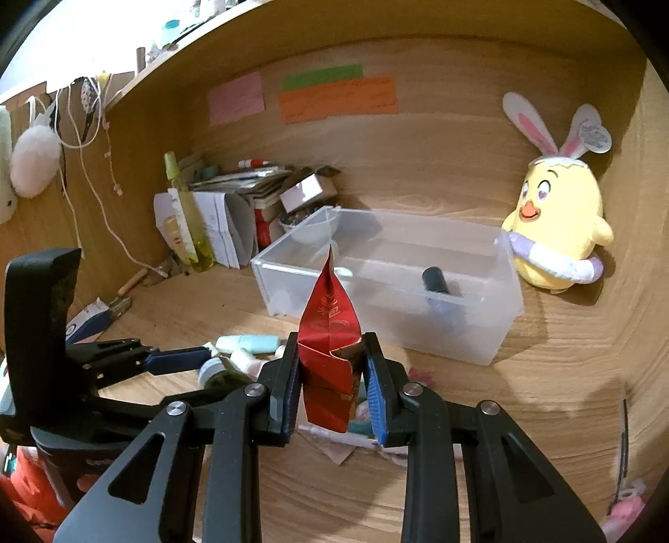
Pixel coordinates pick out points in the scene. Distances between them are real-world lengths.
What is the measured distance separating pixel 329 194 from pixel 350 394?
1.202 ft

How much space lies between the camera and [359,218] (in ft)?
1.165

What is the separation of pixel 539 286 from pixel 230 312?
0.410m

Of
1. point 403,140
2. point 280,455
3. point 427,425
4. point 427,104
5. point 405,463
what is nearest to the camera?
point 427,425

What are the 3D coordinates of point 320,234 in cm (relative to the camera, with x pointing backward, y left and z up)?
(-37.0, 1.4, 6.2)

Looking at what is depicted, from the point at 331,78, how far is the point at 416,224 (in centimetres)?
28.0

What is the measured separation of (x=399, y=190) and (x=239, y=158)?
330mm

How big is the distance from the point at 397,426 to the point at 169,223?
1.541 feet

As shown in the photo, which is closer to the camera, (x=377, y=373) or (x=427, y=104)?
(x=377, y=373)

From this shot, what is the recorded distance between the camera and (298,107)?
381 millimetres

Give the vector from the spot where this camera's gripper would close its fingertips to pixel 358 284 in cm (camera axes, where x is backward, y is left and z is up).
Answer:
(-8.6, -2.3, 3.0)

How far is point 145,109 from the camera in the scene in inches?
14.02

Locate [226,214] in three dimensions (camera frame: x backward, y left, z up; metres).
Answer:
(-0.354, 0.153, 0.093)

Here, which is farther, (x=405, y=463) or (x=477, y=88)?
(x=477, y=88)

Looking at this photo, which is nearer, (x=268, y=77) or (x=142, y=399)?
(x=142, y=399)

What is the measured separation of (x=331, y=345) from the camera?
0.310ft

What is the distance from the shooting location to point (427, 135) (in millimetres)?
337

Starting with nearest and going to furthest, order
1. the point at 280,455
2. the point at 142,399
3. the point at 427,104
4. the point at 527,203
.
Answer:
the point at 280,455
the point at 142,399
the point at 527,203
the point at 427,104

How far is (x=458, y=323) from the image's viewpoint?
0.621 ft

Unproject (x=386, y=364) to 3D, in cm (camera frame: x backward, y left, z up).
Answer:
(-9.3, -2.2, -3.3)

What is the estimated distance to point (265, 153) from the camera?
1.488 feet

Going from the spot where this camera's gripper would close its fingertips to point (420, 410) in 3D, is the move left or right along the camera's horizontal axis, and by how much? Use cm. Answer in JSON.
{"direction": "right", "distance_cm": 2.6}

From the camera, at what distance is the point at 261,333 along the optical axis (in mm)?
283

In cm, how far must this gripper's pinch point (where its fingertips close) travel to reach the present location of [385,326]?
11.6

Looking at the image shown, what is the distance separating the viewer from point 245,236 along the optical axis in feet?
1.323

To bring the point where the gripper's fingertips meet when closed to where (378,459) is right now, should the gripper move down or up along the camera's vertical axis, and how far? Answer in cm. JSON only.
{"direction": "down", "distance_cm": 9.6}

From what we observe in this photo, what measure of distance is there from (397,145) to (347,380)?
0.384 meters
